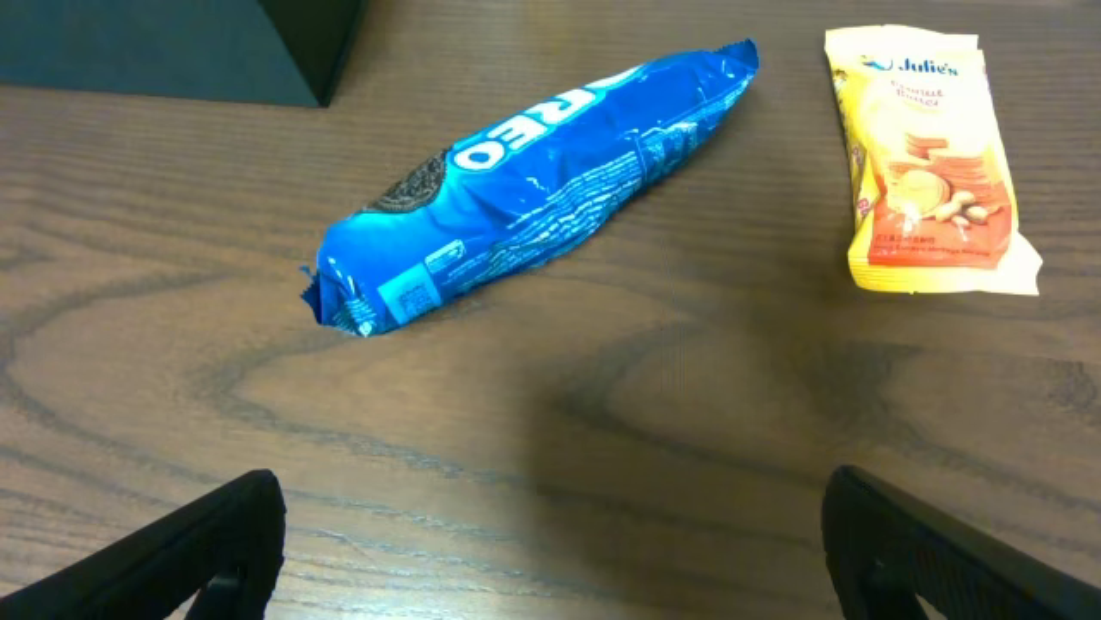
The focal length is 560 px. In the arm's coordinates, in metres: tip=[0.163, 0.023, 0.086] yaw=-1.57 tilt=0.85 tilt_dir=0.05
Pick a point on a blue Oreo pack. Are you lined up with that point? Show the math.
Blue Oreo pack: at (503, 204)
Going straight down, the gripper lands at: (561, 534)
Error right in the image ≈ -0.018 m
Error up in the image ≈ 0.103 m
Image right, in the arm's axes = (cos(yaw), sin(yaw)) = (cos(-1.57), sin(-1.57)) = (0.001, -1.000)
Image up, in the arm's axes = (-sin(yaw), cos(yaw)) = (1.000, 0.001)
Move = error right × image right + error up × image up = -0.018 × (0.001, -1.000) + 0.103 × (1.000, 0.001) = (0.103, 0.018) m
New position = tip + move = (0.163, 0.023) + (0.103, 0.018) = (0.266, 0.041) m
Length of the move = √(0.103² + 0.018²) = 0.105 m
Lined up (within 0.02 m)? 0.105 ≥ 0.02, so no
